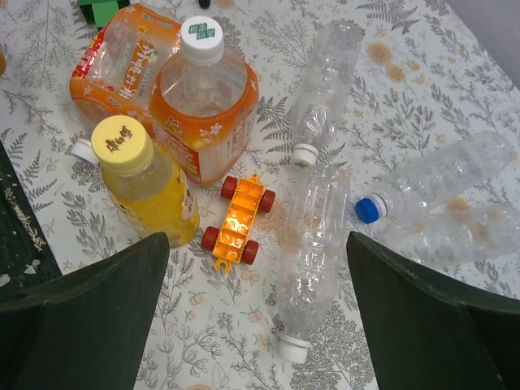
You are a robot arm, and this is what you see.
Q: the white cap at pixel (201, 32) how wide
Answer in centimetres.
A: 2.8 centimetres.
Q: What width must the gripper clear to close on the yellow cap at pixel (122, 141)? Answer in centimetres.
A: 2.9 centimetres.
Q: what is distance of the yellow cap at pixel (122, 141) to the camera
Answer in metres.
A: 0.170 metres.
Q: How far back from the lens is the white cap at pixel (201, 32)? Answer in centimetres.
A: 21.7 centimetres.
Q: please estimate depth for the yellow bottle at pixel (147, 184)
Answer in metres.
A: 0.196 metres.
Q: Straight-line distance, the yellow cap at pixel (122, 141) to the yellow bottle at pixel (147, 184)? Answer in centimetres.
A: 3.4 centimetres.
